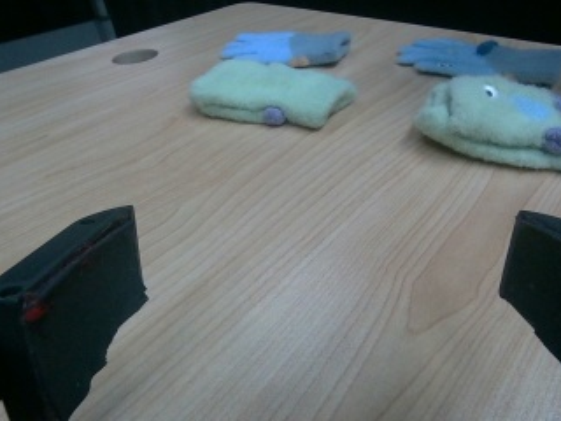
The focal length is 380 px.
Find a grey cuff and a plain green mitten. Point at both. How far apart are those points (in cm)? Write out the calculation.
Grey cuff: at (321, 48), depth ≈ 34.6 cm
Plain green mitten: at (274, 90), depth ≈ 27.1 cm
Offset across the image ≈ 7.5 cm
Depth offset = 34.6 - 27.1 = 7.5 cm
Distance = √(offset across the image² + depth offset²) = √(7.5² + 7.5²) = 10.6 cm
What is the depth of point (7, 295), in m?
0.060
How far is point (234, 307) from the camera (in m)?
0.152
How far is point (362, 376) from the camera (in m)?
0.128
